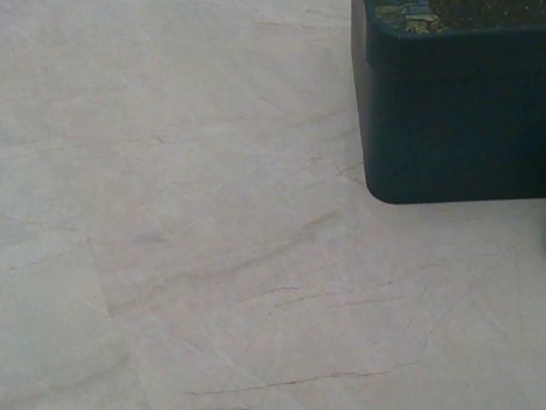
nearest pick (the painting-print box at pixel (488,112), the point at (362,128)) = The painting-print box at pixel (488,112)
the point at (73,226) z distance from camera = 225 millimetres
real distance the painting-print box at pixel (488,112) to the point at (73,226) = 165 millimetres
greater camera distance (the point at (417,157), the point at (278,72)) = The point at (278,72)
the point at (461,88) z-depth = 173 millimetres
